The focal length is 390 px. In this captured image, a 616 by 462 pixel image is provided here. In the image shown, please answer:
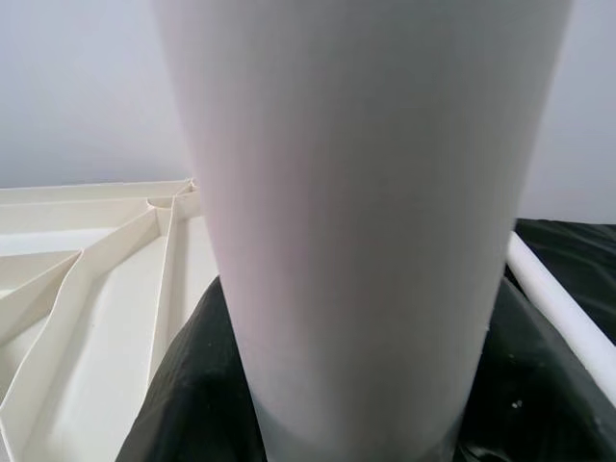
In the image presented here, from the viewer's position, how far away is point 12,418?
21.9cm

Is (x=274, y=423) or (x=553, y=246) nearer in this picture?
(x=274, y=423)

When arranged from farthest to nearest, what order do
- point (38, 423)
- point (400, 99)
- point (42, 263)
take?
point (42, 263), point (38, 423), point (400, 99)

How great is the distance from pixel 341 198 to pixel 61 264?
0.355m

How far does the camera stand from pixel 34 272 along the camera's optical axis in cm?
33.7

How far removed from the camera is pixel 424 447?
0.202 feet

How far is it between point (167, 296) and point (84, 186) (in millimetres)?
234

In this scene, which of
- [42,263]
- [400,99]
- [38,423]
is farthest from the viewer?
[42,263]

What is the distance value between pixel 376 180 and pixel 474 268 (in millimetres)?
22

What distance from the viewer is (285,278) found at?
0.056 metres

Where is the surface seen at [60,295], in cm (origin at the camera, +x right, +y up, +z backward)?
(-19.6, -5.4, -30.3)

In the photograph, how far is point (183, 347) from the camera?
0.062 metres

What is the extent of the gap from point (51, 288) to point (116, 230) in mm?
90

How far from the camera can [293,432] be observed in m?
0.060

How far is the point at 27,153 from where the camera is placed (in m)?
0.461

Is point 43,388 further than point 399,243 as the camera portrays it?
Yes

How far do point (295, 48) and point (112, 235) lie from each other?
0.393 m

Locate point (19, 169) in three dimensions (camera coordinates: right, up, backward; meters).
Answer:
(-0.353, 0.068, -0.470)

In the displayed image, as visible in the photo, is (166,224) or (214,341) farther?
(166,224)

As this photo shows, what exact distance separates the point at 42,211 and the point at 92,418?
0.280 m

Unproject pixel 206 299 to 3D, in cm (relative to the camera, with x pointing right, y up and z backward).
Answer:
(-1.9, -1.3, -7.1)

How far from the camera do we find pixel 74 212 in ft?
1.374

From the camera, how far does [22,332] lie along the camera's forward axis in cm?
27.9
